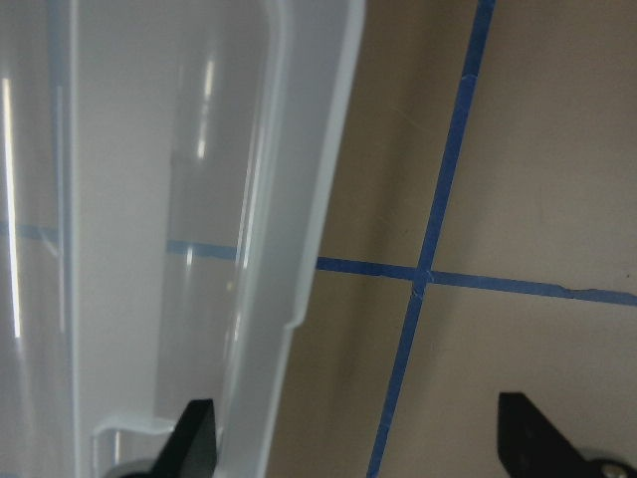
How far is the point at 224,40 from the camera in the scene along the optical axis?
0.274m

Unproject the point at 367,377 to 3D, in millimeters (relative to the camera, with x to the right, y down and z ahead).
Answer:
(38, 111, 369)

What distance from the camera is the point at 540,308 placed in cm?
34.7

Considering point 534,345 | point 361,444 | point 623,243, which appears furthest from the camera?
point 361,444

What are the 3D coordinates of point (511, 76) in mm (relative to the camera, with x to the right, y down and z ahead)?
(117, -100, 284)

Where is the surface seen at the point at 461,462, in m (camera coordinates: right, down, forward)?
(0.123, 0.196, 0.406)

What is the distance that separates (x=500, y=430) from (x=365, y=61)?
217mm

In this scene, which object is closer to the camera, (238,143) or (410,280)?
(238,143)

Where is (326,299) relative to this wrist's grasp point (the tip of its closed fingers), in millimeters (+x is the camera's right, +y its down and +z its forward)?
(-7, -13, 182)

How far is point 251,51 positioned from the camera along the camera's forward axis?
27.7 cm

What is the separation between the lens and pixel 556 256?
33.1 centimetres

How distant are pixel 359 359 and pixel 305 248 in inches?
4.10

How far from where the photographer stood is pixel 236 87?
28.4cm

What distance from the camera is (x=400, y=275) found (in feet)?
1.099

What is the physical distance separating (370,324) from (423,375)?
66 mm

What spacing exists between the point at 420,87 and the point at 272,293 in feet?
0.569

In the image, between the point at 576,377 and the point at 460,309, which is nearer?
the point at 460,309

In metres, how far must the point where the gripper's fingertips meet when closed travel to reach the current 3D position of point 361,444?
0.265

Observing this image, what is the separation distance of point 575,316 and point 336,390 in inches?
7.59

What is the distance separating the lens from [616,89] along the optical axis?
0.944ft

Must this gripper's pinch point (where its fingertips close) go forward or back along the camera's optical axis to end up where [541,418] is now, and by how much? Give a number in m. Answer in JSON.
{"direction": "back", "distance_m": 0.034}

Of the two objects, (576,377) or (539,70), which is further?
(576,377)

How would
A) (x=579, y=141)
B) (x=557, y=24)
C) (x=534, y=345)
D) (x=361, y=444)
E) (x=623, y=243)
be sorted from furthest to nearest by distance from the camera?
(x=361, y=444) > (x=534, y=345) > (x=623, y=243) > (x=579, y=141) > (x=557, y=24)

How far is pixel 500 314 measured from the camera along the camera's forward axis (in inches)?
13.73

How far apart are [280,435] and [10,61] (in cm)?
33.3

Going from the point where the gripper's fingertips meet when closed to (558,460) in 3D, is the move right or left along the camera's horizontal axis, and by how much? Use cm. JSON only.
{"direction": "right", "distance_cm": 4.5}

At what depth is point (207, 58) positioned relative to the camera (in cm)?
27.8
